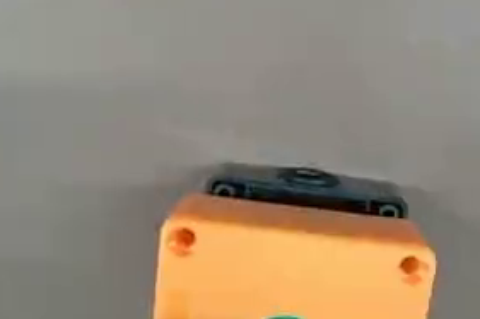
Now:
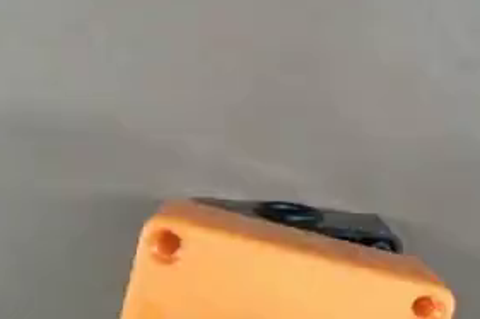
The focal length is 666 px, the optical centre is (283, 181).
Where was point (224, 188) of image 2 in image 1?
[251, 154]
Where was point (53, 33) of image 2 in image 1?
[101, 10]
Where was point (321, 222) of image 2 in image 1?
[337, 187]
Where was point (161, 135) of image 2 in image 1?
[195, 105]
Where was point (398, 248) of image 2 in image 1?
[404, 212]
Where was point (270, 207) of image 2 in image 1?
[292, 173]
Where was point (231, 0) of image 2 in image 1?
out of view
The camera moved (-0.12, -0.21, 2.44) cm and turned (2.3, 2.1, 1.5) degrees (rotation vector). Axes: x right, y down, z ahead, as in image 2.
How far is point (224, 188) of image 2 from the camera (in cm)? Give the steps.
Match in image 1: (251, 154)
Lens distortion: small
Corrected for the turn = (251, 154) rotated by (-2.3, -2.1, -1.5) degrees = (226, 182)
Parallax in y = 182 - 188 = -6 px, too small to triangulate
Estimated depth ≈ 23.0 cm
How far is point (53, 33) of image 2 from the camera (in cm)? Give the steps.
Match in image 1: (101, 10)
Lens distortion: small
Corrected for the turn = (101, 10) rotated by (-2.3, -2.1, -1.5) degrees = (72, 42)
Parallax in x = 72 - 53 = 19 px
Pixels from centre = 72 - 283 = -211 px
Depth = (focal length · move right - pixels from centre · move ahead) / parallax = (666 · (-0.12) - (-211) · 2.44) / 19 = (-79.92 - (-514.84)) / 19 = 434.92 / 19 = 22.9 cm
